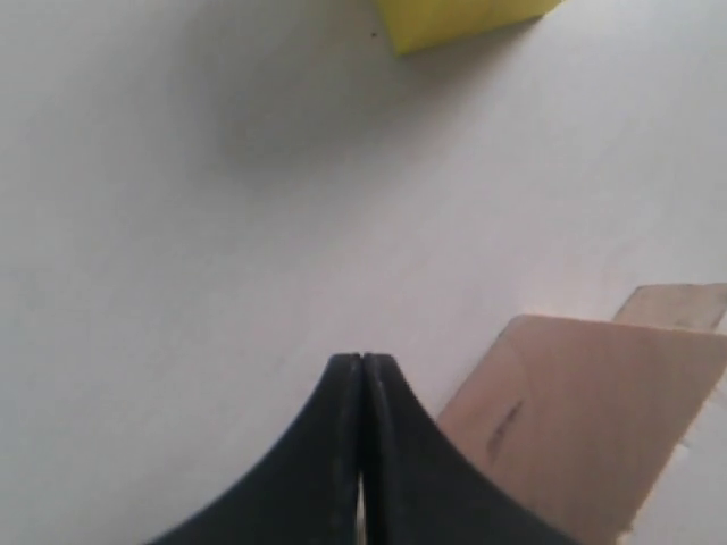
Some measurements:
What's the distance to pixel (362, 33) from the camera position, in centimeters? 17 cm
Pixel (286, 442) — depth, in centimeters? 8 cm
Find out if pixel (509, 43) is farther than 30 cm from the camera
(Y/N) N
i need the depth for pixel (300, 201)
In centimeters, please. 16 cm
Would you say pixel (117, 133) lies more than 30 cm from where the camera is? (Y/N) N
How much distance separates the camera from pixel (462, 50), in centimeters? 18 cm
